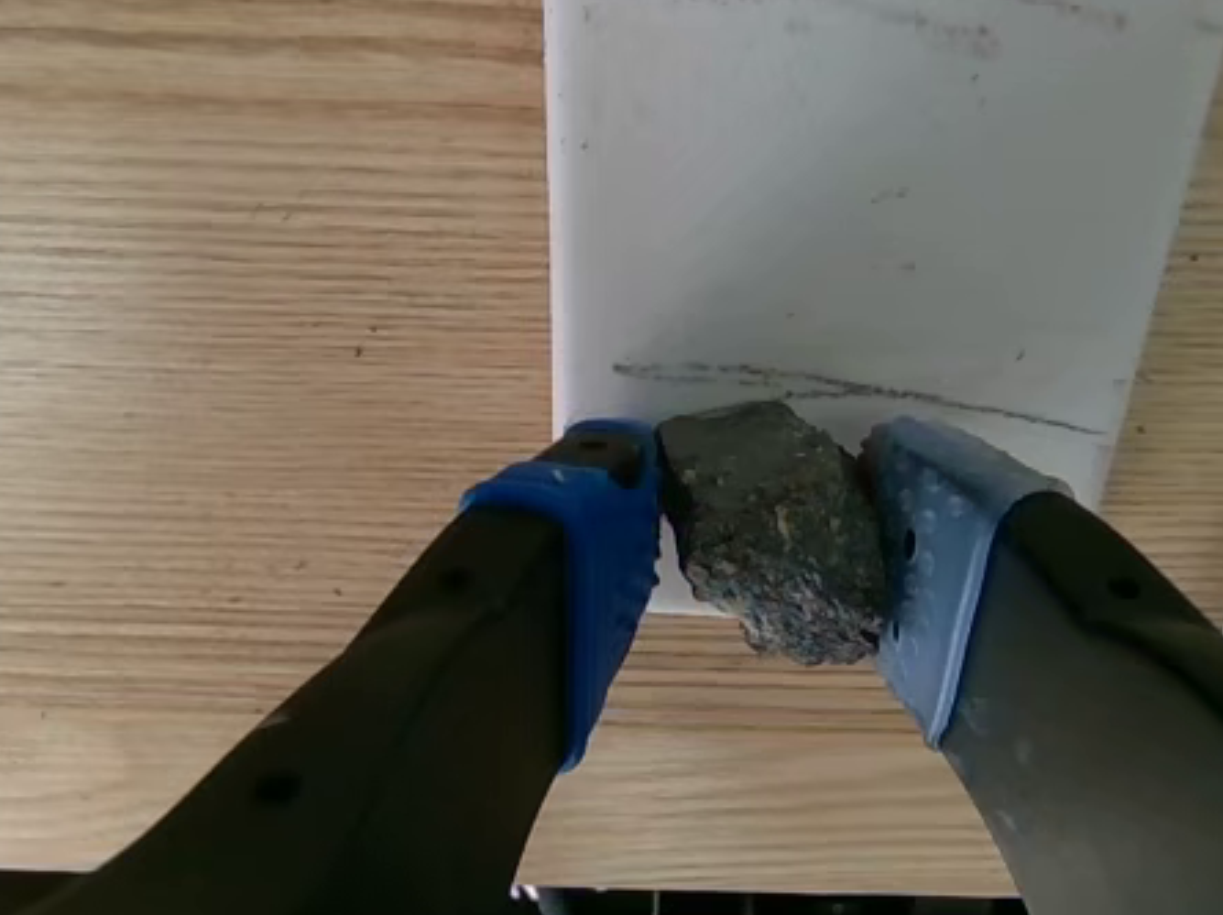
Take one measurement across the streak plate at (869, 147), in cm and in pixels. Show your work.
True span ≈ 6.0 cm
Edges: (548, 145), (1199, 145)
Apparent span = 1199 − 548 = 651 px
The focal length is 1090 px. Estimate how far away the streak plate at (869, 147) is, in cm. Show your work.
Depth = focal length × true span / apparent span = 1090 × 6.0 / 651 = 10.0 cm
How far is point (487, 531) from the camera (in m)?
0.106
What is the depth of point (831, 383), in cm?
11.3
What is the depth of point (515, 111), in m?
0.109
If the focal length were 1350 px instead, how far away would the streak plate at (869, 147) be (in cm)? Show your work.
Depth = focal length × true span / apparent span = 1350 × 6.0 / 651 = 12.4 cm
